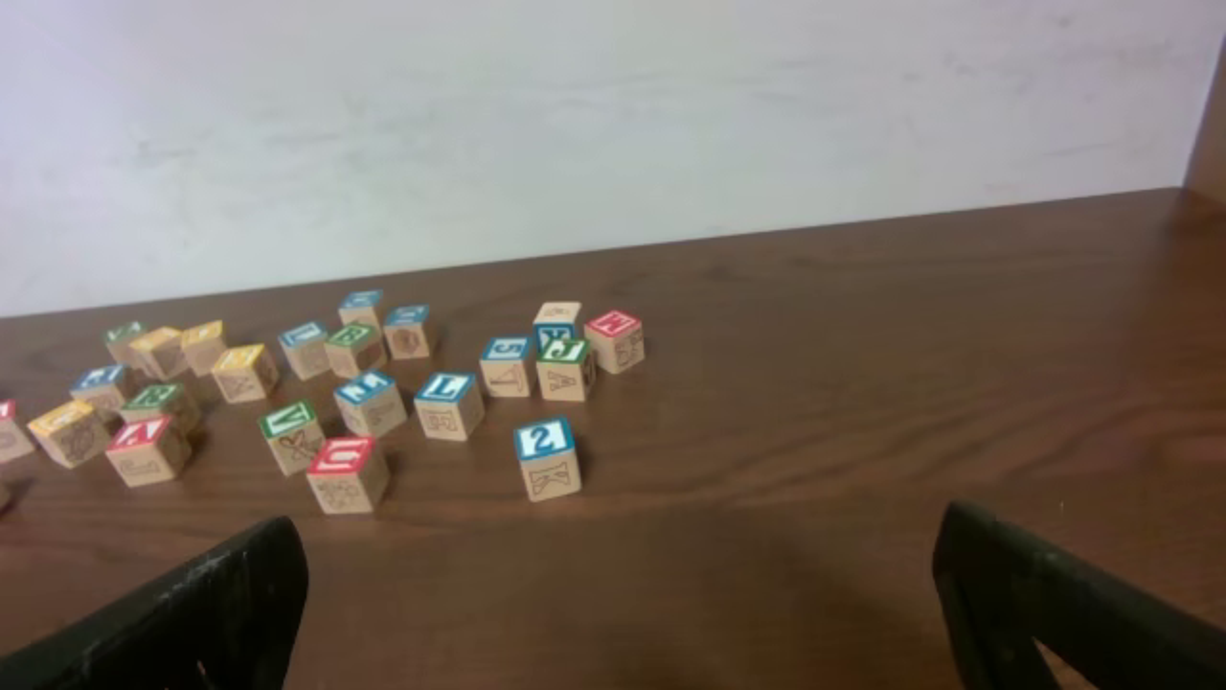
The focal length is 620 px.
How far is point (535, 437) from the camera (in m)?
0.336
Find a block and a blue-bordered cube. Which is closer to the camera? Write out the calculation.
Block: pixel (347, 476), depth ≈ 32.9 cm
Blue-bordered cube: pixel (508, 370), depth ≈ 40.9 cm
Comparison: 32.9 < 40.9
Answer: block
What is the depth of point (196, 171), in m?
0.574
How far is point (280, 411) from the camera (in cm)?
38.4
